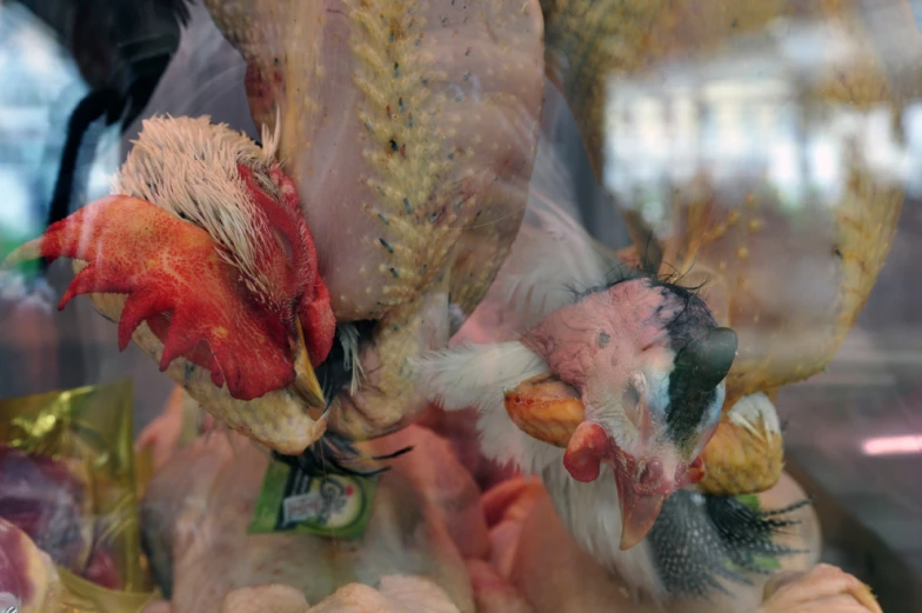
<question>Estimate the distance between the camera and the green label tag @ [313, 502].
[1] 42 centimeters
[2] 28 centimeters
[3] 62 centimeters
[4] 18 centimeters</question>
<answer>2</answer>
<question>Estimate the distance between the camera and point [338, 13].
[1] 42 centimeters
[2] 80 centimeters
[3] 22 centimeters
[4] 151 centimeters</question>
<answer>3</answer>
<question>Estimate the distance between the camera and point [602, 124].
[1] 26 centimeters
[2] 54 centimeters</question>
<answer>1</answer>
